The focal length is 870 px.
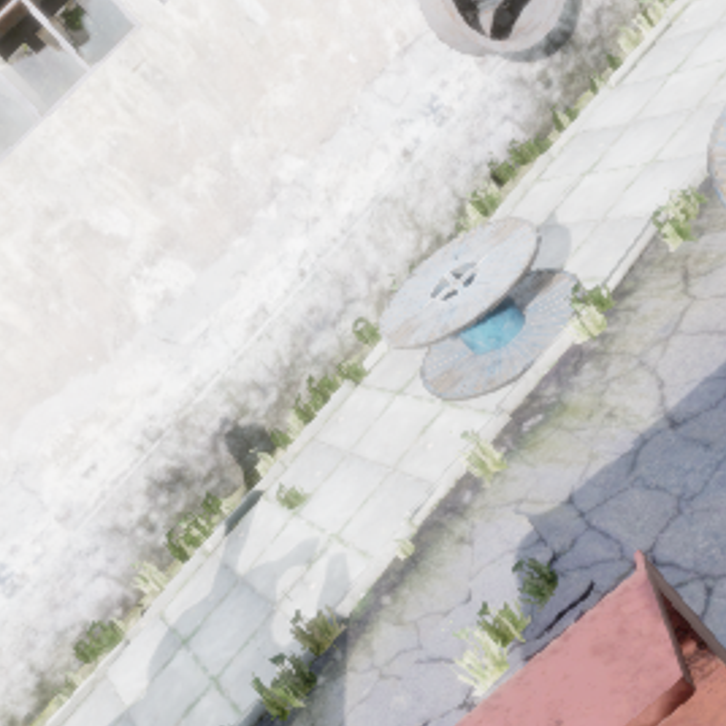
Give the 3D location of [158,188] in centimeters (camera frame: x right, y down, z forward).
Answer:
(-274, -233, 1116)

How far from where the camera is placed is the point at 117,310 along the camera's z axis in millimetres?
11024

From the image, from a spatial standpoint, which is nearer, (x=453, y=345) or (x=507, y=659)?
(x=507, y=659)

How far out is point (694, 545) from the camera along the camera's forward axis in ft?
23.0

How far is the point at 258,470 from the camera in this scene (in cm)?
1172

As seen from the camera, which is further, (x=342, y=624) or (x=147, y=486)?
(x=147, y=486)

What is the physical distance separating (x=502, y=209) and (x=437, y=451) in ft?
15.2

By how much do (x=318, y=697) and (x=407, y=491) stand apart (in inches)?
94.7

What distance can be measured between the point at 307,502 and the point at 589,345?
12.0 feet

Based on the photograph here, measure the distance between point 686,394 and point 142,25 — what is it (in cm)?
783

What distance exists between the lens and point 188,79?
11.2m

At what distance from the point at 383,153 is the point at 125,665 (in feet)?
25.7

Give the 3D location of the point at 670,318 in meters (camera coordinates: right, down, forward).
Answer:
(2.79, -0.45, 9.09)

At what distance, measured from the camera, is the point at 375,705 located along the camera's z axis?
25.1ft

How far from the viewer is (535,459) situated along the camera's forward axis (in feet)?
28.7

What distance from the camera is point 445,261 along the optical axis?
11.0m

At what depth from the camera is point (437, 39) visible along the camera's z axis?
13108 mm

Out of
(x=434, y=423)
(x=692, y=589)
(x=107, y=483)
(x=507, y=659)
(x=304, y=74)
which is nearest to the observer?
(x=692, y=589)

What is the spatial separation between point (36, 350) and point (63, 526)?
2.35 metres

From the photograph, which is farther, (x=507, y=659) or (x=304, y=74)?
(x=304, y=74)

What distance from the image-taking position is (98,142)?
1071 cm

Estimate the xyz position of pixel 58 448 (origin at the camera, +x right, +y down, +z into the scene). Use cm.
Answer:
(-397, 112, 1077)

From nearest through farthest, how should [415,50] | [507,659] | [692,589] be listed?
[692,589] < [507,659] < [415,50]
